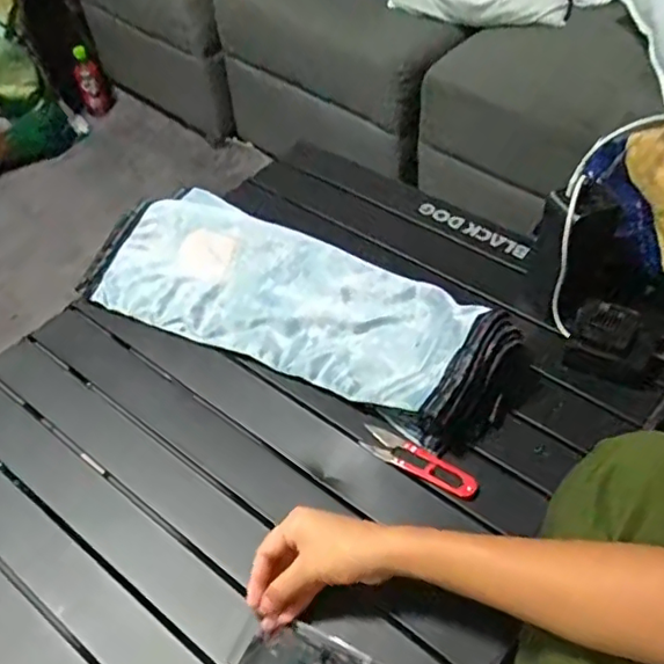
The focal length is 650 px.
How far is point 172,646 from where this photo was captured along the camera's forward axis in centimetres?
49.0

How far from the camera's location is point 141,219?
0.786 metres

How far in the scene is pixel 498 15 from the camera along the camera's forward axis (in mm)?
1223

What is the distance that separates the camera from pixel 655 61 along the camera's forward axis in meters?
1.002

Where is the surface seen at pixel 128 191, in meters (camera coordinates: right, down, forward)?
(-0.492, -0.328, 1.624)

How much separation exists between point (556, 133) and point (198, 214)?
0.620 metres

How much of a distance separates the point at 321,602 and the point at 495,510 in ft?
0.570

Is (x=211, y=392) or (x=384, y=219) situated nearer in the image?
(x=211, y=392)

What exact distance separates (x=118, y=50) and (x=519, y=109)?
1.060 m

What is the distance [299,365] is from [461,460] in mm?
190

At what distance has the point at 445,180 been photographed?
50.51 inches

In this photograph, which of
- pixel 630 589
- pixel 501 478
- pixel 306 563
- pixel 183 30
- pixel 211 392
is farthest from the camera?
pixel 183 30

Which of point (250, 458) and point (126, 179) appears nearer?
point (250, 458)

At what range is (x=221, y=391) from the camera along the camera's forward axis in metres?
0.660

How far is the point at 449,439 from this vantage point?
0.592 meters

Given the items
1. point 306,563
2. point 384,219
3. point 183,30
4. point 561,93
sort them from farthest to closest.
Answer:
point 183,30, point 561,93, point 384,219, point 306,563

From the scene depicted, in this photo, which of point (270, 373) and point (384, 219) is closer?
point (270, 373)

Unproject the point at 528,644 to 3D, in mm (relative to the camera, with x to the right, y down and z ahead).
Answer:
(147, 234, 455)

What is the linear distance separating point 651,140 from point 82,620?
64.6 centimetres

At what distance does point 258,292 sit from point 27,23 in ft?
4.134

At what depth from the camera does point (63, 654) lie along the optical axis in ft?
1.598

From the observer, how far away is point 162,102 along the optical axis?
1713mm

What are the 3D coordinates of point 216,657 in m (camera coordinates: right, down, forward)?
(-0.092, 0.258, 0.481)
